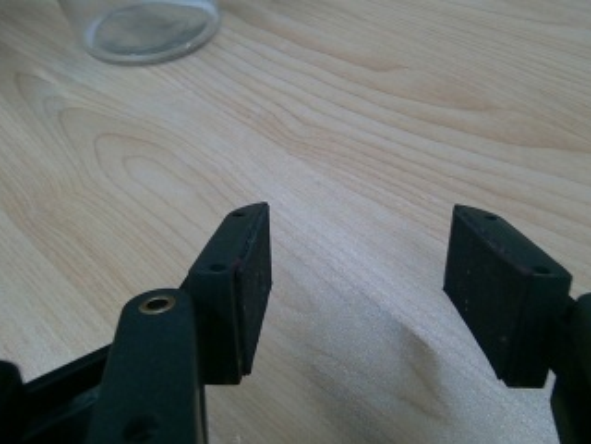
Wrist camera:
Answer this for the image: the spot at pixel (545, 134) closer to the camera than the spot at pixel (320, 291)? Write 1 for yes and 0 for no.
Answer: 0
Answer this for the image: the spot at pixel (71, 370) closer to the camera than the spot at pixel (224, 23)? Write 1 for yes and 0 for no.
Answer: 1
Answer this for the image: the spot at pixel (56, 306) closer to the camera than the spot at pixel (558, 65)? Write 1 for yes and 0 for no.
Answer: 1
What is the distance between the camera and the spot at pixel (588, 217)? Report lengths in centimeters. No need to be exact.
Answer: 14 centimetres
Can you measure the spot at pixel (588, 217) to the spot at pixel (558, 65)? Report lengths in centimeters. No need to be exact.
Answer: 10 centimetres
